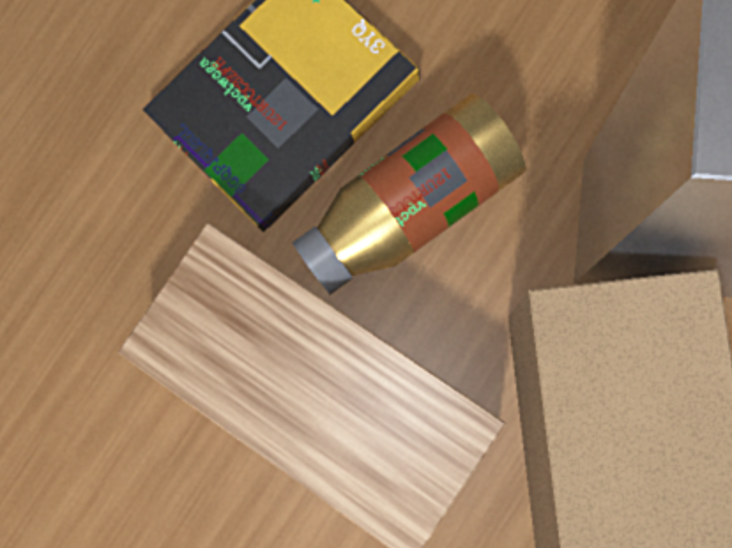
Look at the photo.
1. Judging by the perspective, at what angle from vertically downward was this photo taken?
11 degrees.
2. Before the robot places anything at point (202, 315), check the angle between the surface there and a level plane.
0 degrees.
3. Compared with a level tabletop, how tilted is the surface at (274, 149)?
0 degrees.
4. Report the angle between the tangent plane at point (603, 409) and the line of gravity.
90 degrees.
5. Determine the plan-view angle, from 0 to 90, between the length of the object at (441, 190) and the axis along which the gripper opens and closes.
36 degrees.
